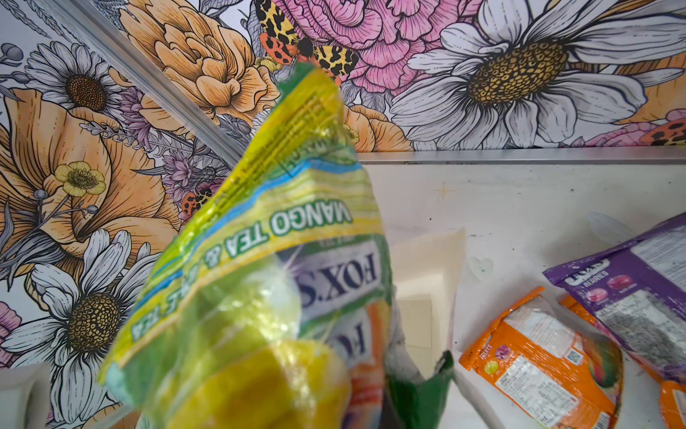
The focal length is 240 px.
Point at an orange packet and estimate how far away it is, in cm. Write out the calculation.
Position in the image: (556, 370)
Edges: (522, 409), (580, 334)
Span in pixels = √((580 − 522)² + (409 − 334)²) = 95 px
Physical span ≈ 10.3 cm
Depth = focal length × physical span ÷ span in pixels = 240 × 10.3 ÷ 95 = 26.0 cm
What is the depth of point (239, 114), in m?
0.553
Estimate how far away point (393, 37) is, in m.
0.314
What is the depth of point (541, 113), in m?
0.352
